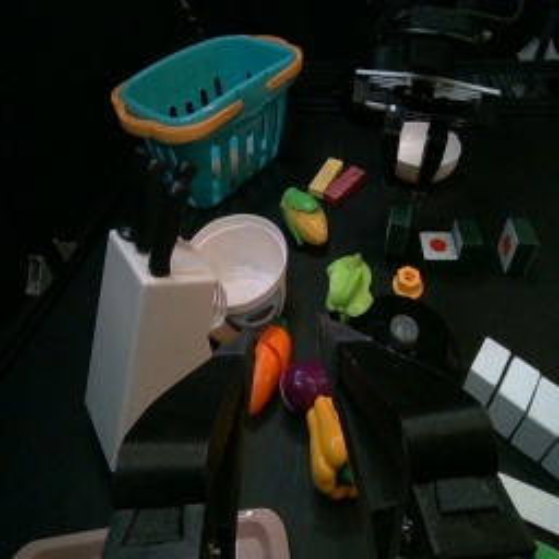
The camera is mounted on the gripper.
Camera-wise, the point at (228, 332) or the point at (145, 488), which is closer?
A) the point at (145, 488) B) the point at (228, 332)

A)

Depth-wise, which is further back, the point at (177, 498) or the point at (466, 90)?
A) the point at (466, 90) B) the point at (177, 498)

A)

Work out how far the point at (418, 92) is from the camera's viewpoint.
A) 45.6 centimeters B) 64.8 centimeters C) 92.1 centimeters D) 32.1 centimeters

D)

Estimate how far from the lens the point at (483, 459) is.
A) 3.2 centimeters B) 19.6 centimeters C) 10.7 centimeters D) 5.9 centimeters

D)

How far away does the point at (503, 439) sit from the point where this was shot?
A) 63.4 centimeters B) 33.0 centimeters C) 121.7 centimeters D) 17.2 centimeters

B)

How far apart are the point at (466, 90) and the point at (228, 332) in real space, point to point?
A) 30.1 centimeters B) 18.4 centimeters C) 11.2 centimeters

A)

